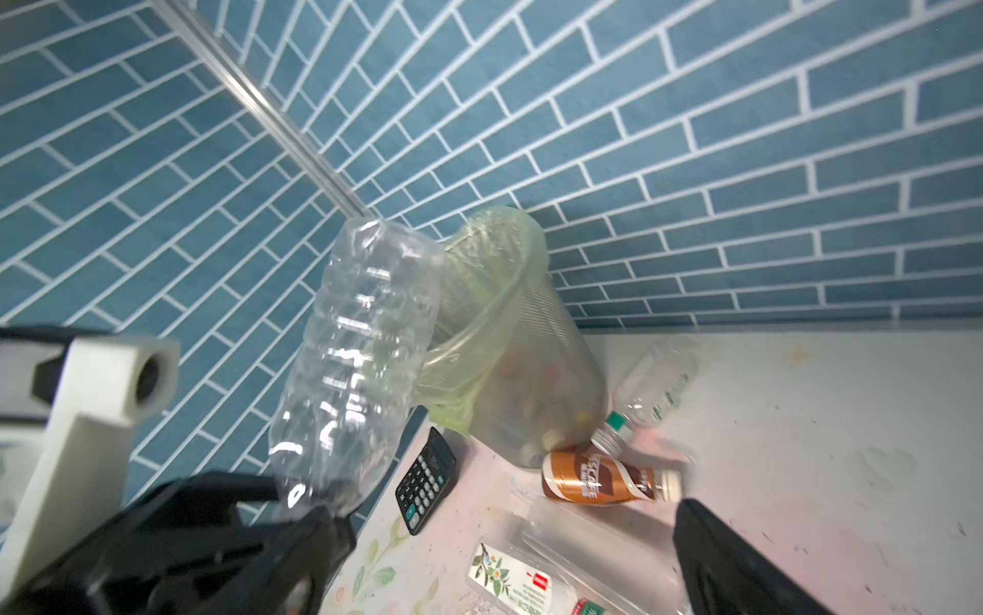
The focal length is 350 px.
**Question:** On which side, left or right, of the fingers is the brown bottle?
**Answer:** Right

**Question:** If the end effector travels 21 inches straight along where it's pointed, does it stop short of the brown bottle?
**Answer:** Nope

